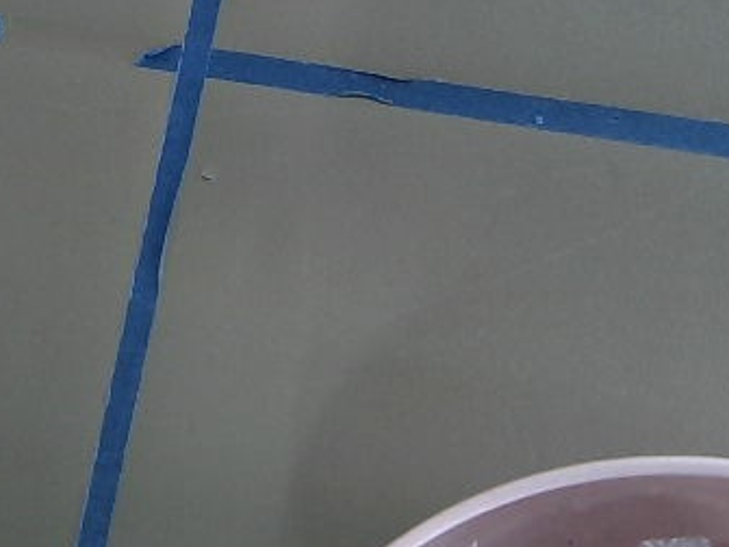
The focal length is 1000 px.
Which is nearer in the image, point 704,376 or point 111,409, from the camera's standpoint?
point 704,376

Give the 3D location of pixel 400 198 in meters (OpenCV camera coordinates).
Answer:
(0.011, -0.024, 0.316)

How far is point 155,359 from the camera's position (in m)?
0.327

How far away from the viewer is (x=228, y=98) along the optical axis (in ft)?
1.067

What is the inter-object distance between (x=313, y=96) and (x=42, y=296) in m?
0.112

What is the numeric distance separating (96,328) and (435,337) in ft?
0.364

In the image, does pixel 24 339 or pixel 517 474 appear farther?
pixel 24 339

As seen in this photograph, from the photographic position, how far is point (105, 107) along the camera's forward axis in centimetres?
33.2

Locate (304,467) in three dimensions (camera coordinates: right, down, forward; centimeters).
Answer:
(-1.9, 6.0, 31.8)

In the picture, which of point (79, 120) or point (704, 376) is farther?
point (79, 120)

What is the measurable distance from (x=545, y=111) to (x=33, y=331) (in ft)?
0.596

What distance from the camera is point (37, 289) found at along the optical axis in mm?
333

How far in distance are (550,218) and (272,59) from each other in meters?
0.103

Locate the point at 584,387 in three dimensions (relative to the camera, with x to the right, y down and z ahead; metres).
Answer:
(0.066, 0.034, 0.307)

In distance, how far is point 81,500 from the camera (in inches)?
12.95

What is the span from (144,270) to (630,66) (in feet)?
0.549

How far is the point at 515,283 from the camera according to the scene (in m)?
0.310

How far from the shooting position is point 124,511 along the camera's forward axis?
1.072 ft

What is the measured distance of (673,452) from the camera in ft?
0.994

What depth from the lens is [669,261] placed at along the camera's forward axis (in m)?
0.304

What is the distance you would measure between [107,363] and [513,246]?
136mm
